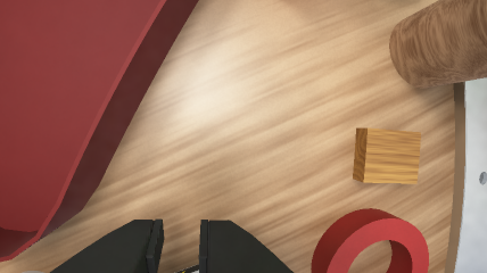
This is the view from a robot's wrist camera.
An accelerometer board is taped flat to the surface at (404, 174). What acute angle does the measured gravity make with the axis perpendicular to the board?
0°.
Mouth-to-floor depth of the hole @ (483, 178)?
0.3 centimeters.
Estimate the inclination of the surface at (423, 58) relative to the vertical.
0°.
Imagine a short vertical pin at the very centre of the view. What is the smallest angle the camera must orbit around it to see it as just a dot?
6°.
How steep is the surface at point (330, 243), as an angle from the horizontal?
90°.
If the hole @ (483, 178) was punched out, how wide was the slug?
0.6 centimeters.
